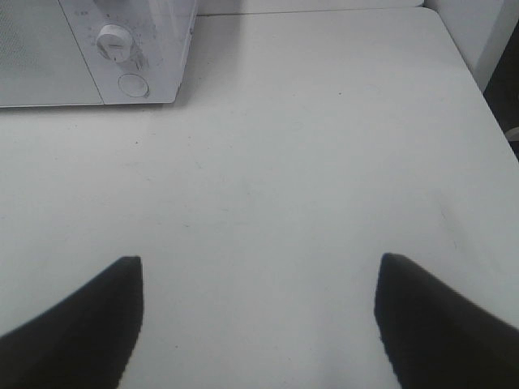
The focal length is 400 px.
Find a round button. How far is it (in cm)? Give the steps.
Location: (131, 85)
Edges: (118, 85), (147, 85)
Span in the image = 147 - 118 = 29 px
Actual span ≈ 3.6 cm
Distance = focal length * actual span / span in the image = 400 * 3.6 / 29 = 49.7 cm
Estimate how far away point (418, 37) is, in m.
0.624
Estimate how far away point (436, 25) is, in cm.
64.3
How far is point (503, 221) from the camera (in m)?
0.412
